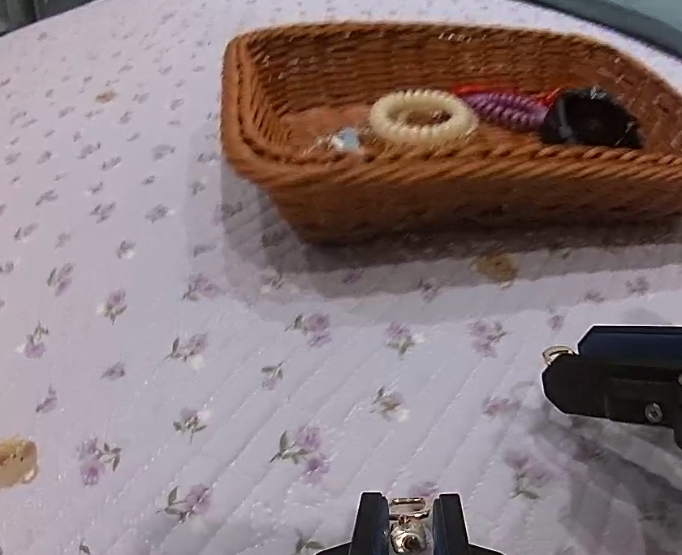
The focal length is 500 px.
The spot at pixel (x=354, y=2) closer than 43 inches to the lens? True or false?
true

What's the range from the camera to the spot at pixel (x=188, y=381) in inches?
6.7 inches

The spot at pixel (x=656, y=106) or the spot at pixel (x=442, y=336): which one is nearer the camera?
the spot at pixel (x=442, y=336)

